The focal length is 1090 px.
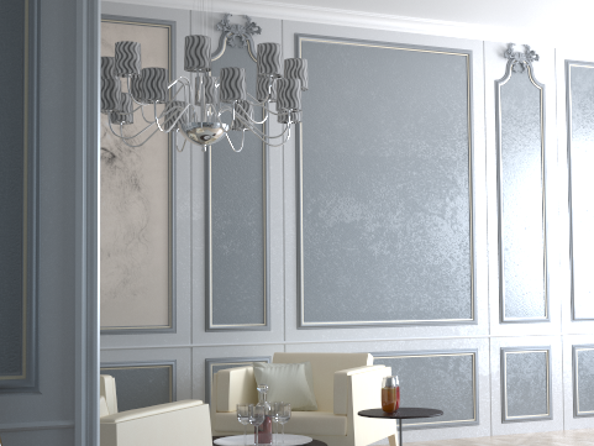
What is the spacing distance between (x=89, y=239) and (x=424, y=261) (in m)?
4.66

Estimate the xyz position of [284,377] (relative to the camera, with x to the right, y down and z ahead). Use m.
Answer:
(-0.07, 0.85, 6.05)

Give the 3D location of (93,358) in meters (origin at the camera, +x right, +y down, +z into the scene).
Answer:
(-0.48, 0.32, 2.62)

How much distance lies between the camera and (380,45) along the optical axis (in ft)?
23.2

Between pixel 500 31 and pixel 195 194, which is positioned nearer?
pixel 195 194

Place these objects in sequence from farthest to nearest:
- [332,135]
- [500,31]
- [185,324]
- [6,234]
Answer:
[500,31], [332,135], [185,324], [6,234]

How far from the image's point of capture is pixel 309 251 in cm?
680

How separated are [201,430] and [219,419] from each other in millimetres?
1670

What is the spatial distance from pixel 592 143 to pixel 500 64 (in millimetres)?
911

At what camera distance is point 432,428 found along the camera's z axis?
7.05 m

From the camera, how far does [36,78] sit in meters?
2.59

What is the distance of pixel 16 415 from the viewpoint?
254 centimetres

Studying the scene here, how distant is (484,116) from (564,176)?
0.75 metres

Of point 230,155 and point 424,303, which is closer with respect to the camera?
point 230,155

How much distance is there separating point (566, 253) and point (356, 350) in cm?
174

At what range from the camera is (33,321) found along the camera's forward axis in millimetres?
2553

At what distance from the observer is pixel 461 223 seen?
7230mm

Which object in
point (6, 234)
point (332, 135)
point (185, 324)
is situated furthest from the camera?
point (332, 135)

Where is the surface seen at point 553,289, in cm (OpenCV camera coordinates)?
(177, 46, 748)

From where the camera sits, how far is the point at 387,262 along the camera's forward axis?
7002 millimetres

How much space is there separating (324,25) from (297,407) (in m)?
2.45

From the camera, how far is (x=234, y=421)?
19.0 feet

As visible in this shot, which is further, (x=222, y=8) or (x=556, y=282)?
(x=556, y=282)
